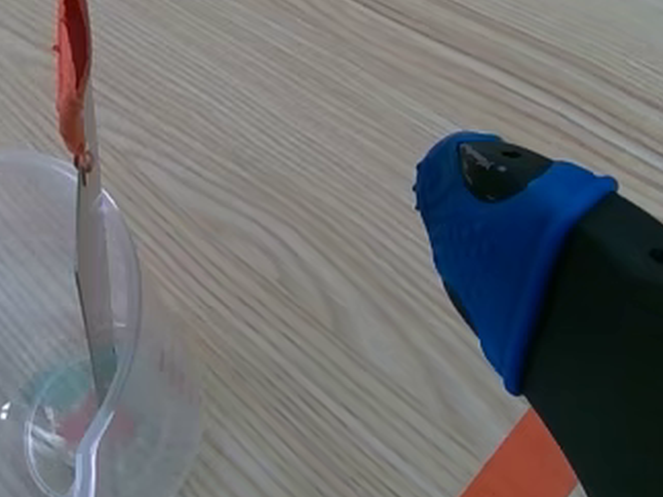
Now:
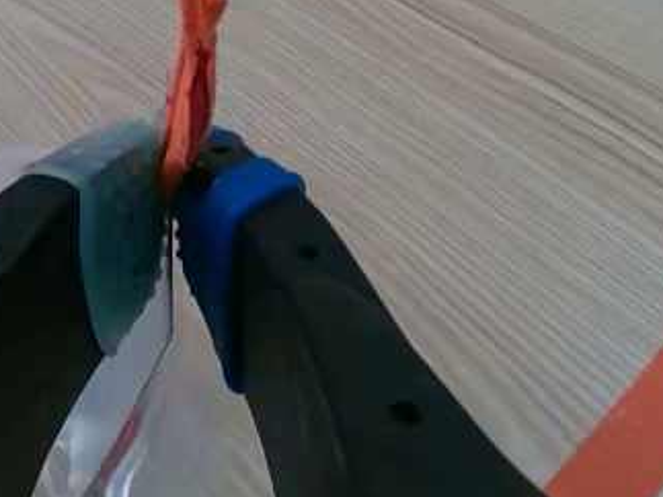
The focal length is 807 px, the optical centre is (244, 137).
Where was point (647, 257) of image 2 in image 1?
hidden
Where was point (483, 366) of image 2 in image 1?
[439, 336]
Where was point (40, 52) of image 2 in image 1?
[14, 68]
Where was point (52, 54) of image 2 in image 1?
[25, 69]
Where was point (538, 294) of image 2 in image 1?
hidden
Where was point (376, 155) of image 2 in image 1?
[333, 145]
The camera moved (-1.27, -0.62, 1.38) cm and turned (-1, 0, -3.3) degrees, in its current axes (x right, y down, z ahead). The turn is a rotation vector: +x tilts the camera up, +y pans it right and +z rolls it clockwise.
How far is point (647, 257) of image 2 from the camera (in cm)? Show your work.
In image 1: hidden, so can't triangulate
Estimated depth ≈ 22.9 cm
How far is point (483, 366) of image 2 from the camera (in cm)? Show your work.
In image 1: (439, 336)
Lens distortion: small
With the camera's turn undone = (439, 336) rotated by (1, 0, 3.3) degrees = (427, 332)
Shift in x = 427 - 483 = -56 px
Pixels from centre = 427 - 244 = 183 px
Depth = (focal length · move right - pixels from centre · move ahead) / shift = (807 · (-1.27) - 183 · 1.38) / (-56) = (-1024.89 - 252.54) / (-56) = -1277.43 / (-56) = 22.8 cm
